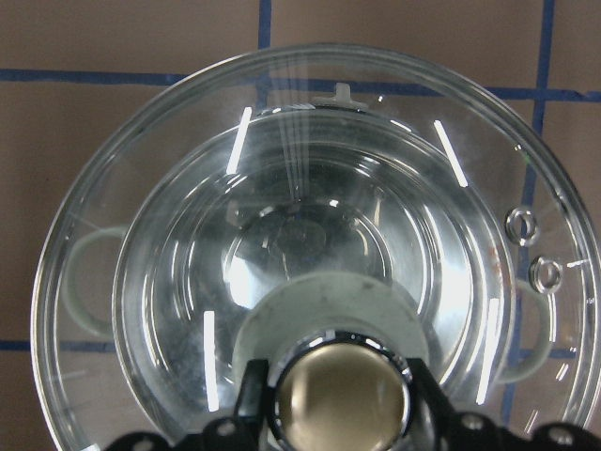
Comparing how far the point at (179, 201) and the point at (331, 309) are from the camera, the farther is the point at (179, 201).
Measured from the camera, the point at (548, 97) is 37.8 centimetres away.
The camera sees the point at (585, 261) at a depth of 18.1 centimetres.
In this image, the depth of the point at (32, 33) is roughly 35.7 centimetres.
